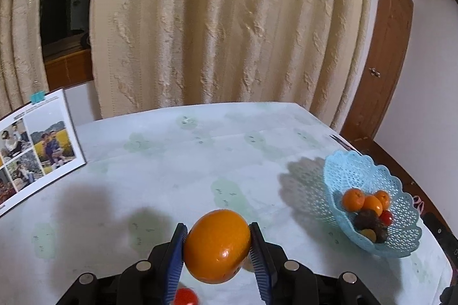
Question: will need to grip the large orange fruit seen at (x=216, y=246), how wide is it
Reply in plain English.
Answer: Around 3.3cm across.

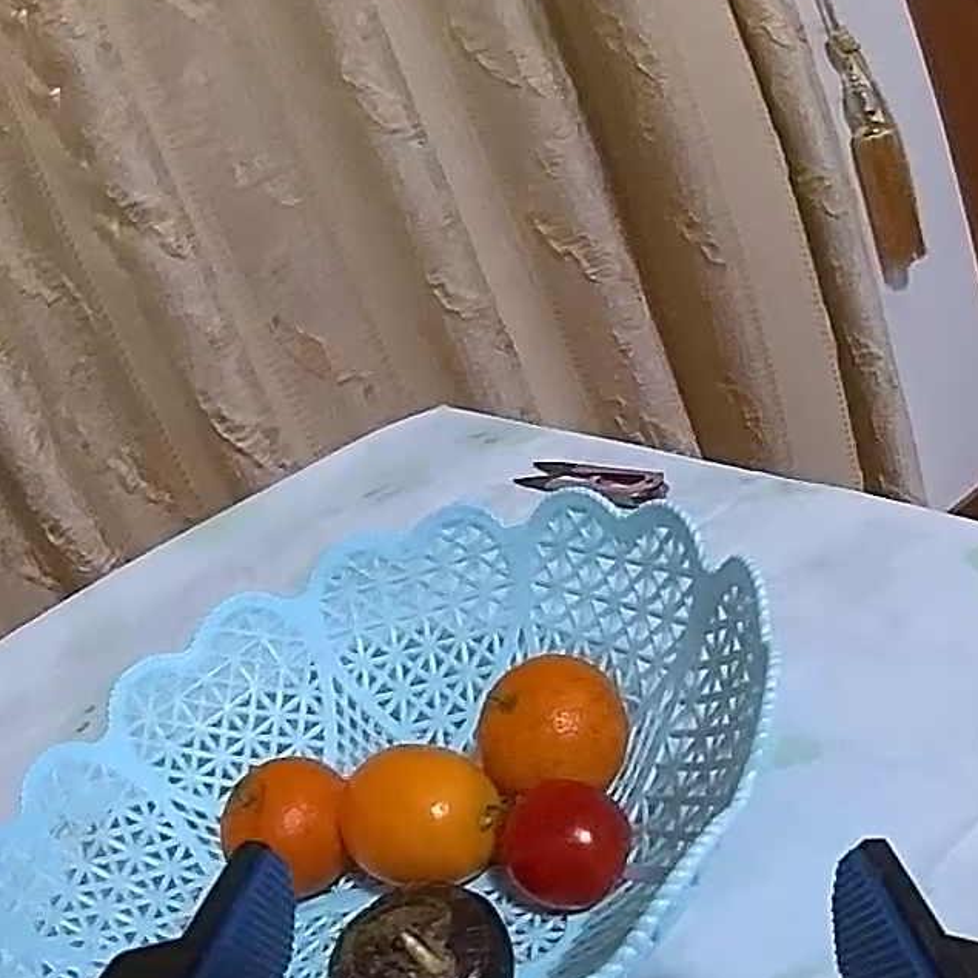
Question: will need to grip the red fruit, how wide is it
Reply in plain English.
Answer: Around 2.8cm across.

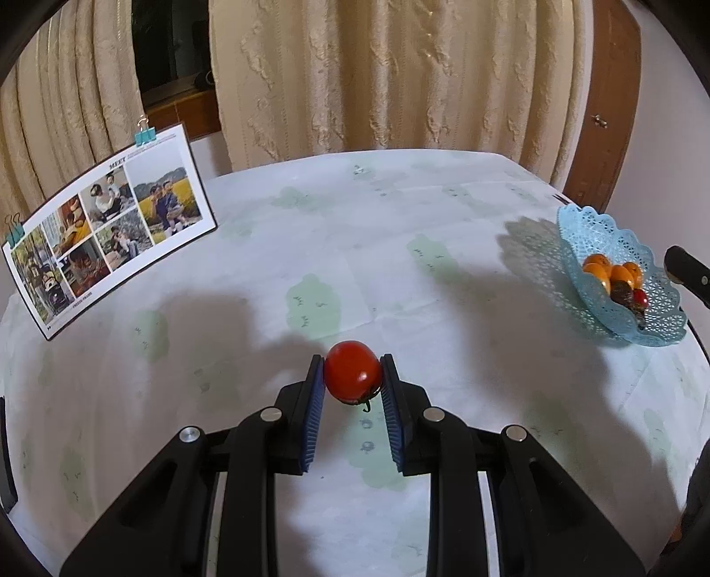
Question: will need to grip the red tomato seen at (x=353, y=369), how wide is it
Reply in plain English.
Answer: Around 2.5cm across.

